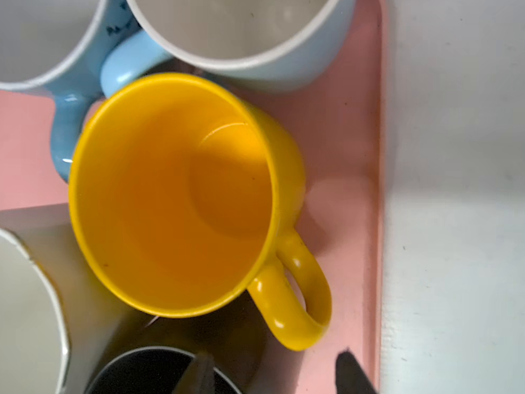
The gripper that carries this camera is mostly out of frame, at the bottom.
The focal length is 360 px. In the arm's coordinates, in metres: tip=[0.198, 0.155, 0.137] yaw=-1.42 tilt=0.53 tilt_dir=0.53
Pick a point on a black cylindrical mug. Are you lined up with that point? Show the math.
Black cylindrical mug: pixel (128, 391)
Going straight down, the gripper lands at: (296, 315)
Gap right in the picture ≈ -0.071 m
Gap up in the picture ≈ -0.036 m
Picture right, in the arm's axes = (cos(yaw), sin(yaw)) = (cos(-1.42), sin(-1.42)) = (0.150, -0.989)
Picture up, in the arm's axes = (-sin(yaw), cos(yaw)) = (0.989, 0.150)
Move = gap right × picture right + gap up × picture up = -0.071 × (0.150, -0.989) + (-0.036) × (0.989, 0.150) = (-0.046, 0.065) m
New position = tip + move = (0.198, 0.155) + (-0.046, 0.065) = (0.152, 0.220) m
Length of the move = √((-0.046)² + 0.065²) = 0.080 m
Lined up (within 0.02 m)? 0.080 ≥ 0.02, so no
